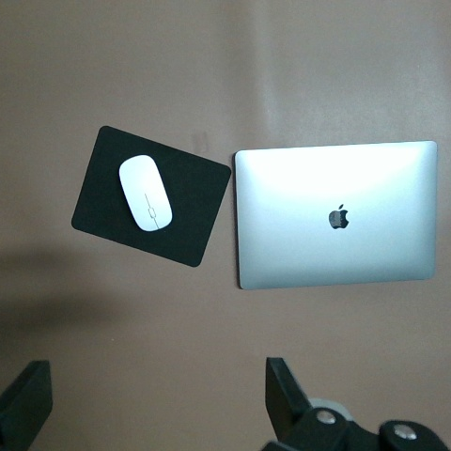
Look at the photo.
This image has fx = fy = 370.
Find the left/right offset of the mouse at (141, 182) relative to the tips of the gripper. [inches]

left by 2.0

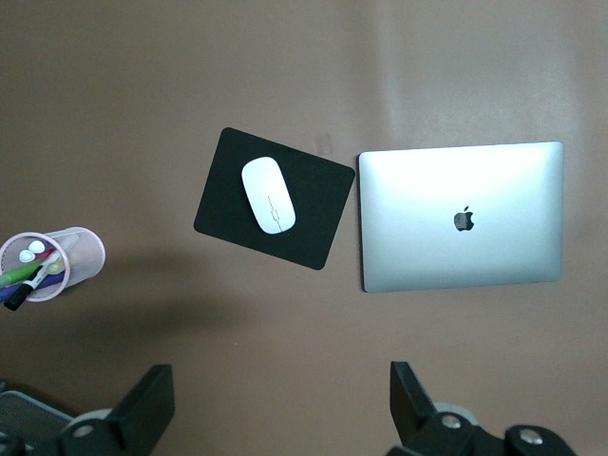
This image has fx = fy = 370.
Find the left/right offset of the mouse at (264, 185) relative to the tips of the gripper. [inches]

left by 2.0

